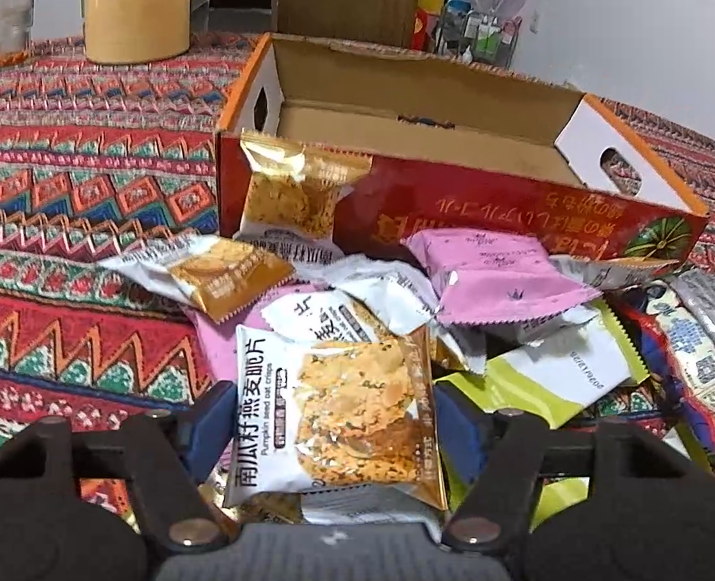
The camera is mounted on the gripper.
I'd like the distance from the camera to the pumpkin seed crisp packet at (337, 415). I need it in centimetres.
I'd estimate 15.4 cm.
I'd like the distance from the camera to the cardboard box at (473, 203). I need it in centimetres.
I'd estimate 25.6 cm.
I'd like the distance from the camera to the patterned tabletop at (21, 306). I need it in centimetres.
I'd estimate 20.7 cm.
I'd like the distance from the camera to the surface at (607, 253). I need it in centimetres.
I'd estimate 28.7 cm.
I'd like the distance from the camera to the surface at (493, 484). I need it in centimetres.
I'd estimate 7.6 cm.
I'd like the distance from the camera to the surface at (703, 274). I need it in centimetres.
I'd estimate 24.8 cm.
